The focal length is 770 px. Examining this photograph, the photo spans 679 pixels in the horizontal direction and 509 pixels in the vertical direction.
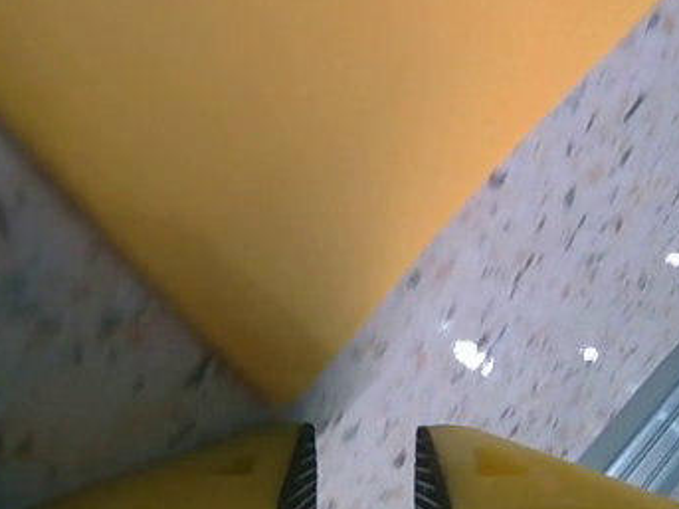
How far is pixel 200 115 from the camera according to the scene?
0.06 metres

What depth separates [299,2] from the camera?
6.3 centimetres

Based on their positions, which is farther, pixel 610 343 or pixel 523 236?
pixel 610 343

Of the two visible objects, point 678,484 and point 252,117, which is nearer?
point 252,117

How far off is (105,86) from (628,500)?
2.26 inches

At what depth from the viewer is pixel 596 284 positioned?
0.462ft

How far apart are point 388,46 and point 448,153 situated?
0.75 inches

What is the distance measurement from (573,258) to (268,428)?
0.06 m

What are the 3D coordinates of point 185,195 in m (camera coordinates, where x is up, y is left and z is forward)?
(0.005, 0.013, 0.065)

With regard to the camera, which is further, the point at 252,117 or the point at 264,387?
the point at 264,387

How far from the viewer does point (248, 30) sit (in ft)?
0.20

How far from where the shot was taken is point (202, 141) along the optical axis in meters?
0.06

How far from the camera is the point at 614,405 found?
0.19 meters

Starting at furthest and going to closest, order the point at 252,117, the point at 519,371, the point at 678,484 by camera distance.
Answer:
the point at 678,484, the point at 519,371, the point at 252,117

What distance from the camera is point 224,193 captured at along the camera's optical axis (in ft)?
0.22

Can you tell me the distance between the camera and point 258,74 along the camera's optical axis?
0.209 ft

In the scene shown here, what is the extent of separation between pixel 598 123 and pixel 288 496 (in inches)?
2.74

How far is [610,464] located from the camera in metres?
0.21

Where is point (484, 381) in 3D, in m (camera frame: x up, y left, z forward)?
(-0.020, -0.023, 0.126)

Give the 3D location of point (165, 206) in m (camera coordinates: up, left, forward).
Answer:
(0.004, 0.014, 0.064)

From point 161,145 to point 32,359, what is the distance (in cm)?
2.0

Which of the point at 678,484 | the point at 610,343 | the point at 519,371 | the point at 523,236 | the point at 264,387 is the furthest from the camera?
the point at 678,484

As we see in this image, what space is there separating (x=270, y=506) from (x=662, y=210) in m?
0.11
